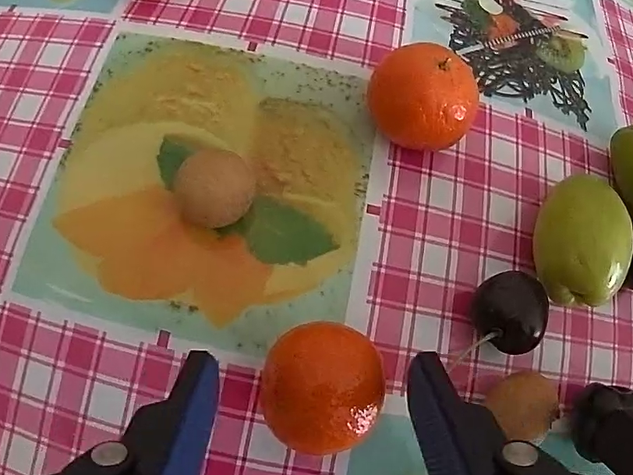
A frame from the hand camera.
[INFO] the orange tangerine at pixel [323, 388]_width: 0.033 meters
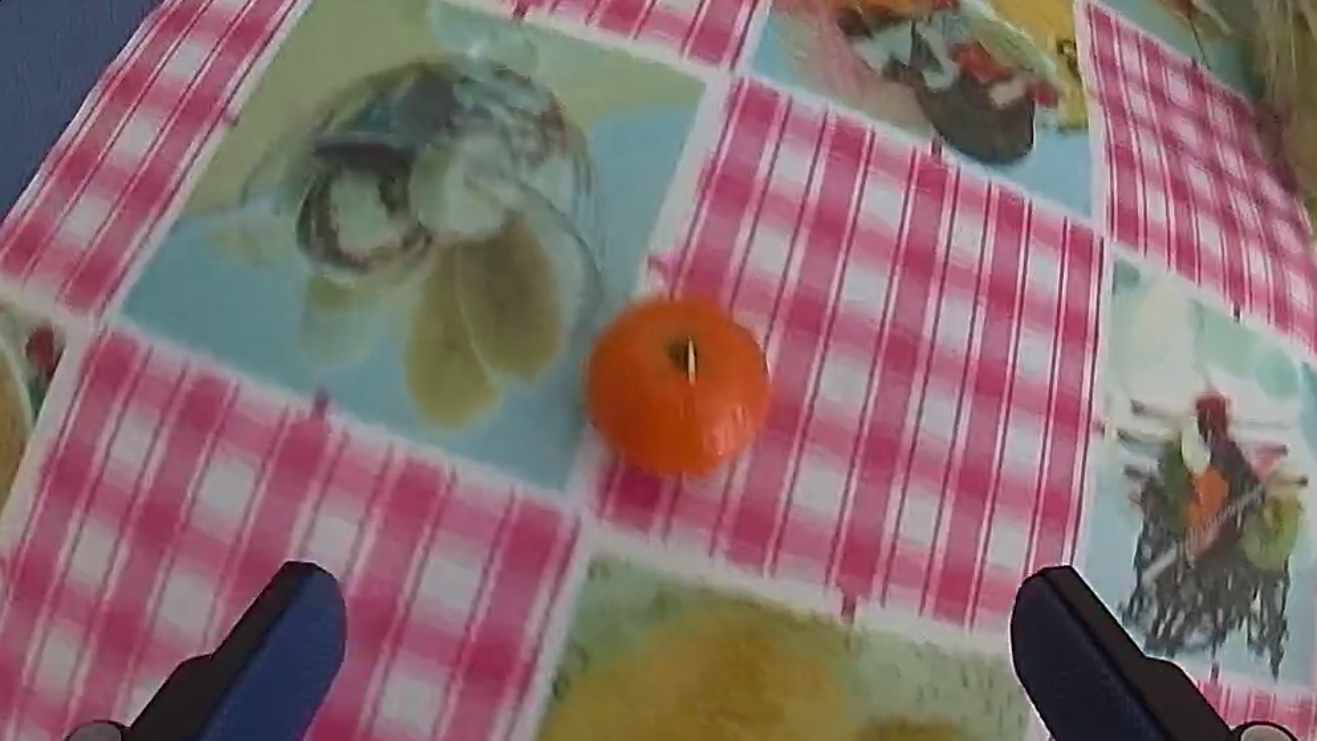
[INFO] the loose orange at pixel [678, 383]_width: 0.036 meters
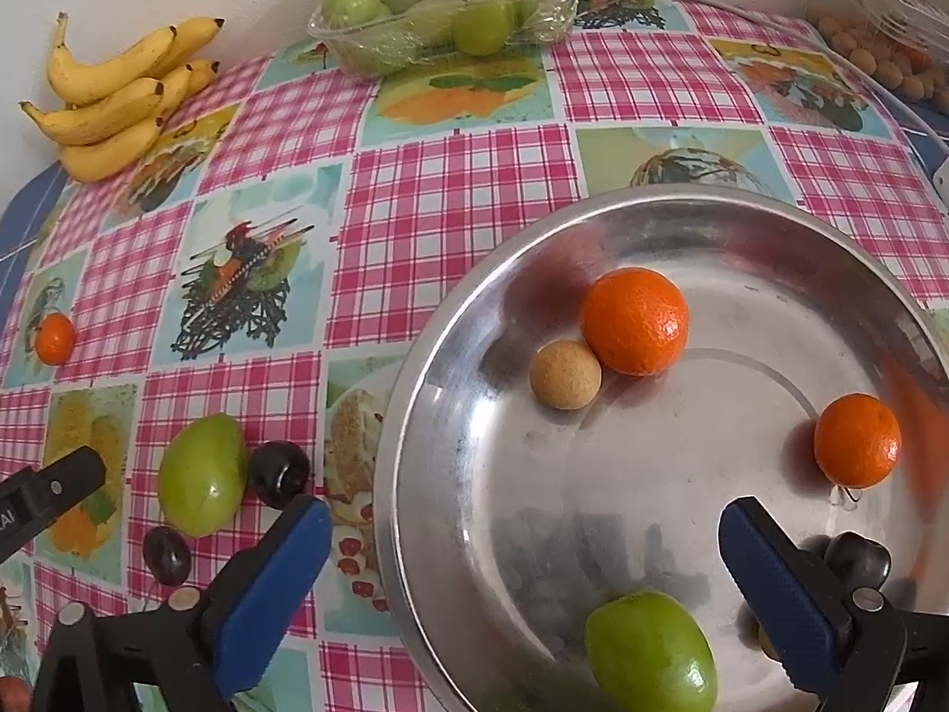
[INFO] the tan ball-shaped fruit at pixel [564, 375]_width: 0.026 meters
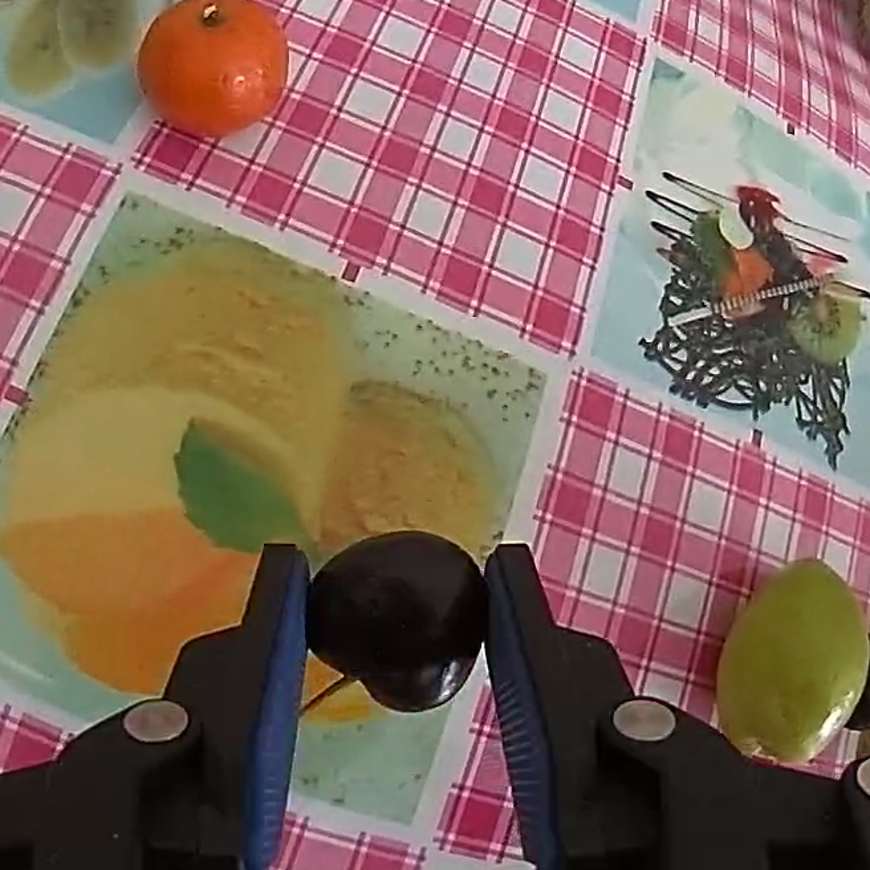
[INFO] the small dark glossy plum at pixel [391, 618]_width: 0.027 meters
